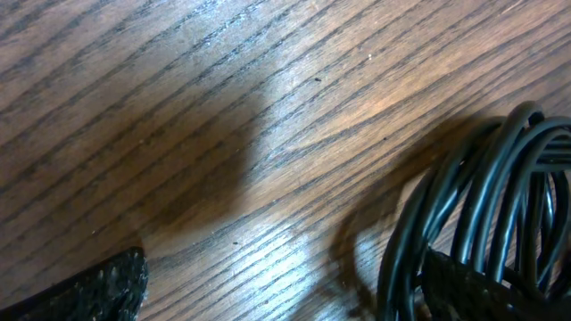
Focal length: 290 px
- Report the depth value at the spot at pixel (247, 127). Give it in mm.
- About 97 mm.
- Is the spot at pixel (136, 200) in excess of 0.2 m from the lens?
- No.
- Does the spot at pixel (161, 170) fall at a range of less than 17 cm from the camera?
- Yes.
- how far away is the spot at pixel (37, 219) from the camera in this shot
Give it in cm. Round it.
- About 9 cm.
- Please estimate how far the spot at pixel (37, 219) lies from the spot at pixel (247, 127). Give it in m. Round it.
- About 0.07 m.
